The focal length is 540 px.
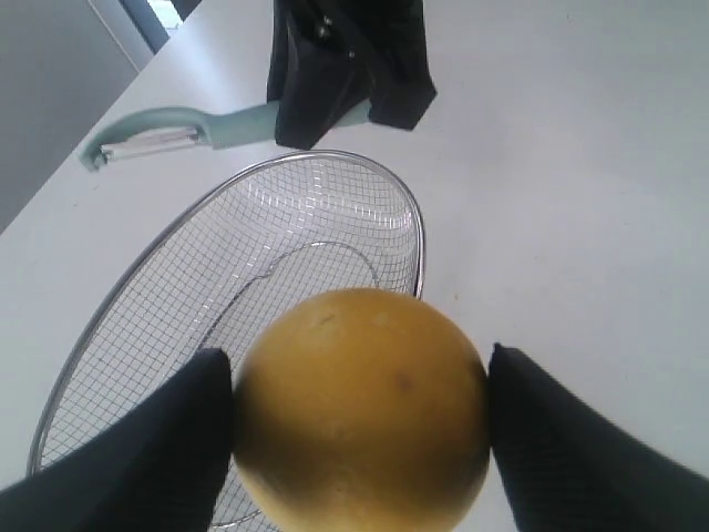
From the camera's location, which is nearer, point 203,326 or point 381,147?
point 203,326

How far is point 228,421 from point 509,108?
1.389ft

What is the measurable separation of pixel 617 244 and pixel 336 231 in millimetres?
198

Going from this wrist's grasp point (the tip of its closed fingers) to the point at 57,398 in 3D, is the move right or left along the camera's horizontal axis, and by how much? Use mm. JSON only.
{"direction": "left", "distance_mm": 185}

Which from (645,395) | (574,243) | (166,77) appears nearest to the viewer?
(645,395)

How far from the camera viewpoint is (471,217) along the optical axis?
0.416 metres

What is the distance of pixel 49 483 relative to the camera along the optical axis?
0.068 meters

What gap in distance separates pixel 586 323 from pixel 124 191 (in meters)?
0.425

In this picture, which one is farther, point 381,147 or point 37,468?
point 381,147

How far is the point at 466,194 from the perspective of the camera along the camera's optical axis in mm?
430

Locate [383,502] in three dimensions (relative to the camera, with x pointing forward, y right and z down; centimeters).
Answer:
(9.9, 0.6, 4.7)

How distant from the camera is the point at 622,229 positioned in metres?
0.376

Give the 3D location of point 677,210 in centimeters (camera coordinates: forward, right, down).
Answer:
(37.2, 21.9, -2.1)

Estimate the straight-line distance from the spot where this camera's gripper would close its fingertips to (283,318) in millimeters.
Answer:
23

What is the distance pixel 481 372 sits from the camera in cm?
11.7

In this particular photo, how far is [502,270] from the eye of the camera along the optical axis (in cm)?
38.3

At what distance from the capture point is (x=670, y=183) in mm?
386

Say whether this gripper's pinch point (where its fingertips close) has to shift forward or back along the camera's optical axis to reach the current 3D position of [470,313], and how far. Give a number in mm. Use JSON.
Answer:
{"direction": "forward", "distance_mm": 251}

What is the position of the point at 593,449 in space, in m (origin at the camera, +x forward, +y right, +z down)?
(0.078, 0.034, 0.029)

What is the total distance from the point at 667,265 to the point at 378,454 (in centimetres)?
32.0

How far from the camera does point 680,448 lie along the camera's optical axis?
28.8cm

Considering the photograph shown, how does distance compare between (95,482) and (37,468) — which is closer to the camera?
(95,482)

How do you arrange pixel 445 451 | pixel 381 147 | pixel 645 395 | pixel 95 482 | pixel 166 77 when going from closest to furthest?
1. pixel 95 482
2. pixel 445 451
3. pixel 645 395
4. pixel 381 147
5. pixel 166 77

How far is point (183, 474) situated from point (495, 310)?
304 millimetres

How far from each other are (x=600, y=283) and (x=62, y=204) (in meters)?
0.494

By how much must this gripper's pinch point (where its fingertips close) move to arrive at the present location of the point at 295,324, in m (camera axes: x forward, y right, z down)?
(-0.003, -0.014, -0.014)

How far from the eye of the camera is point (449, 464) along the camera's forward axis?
103 millimetres
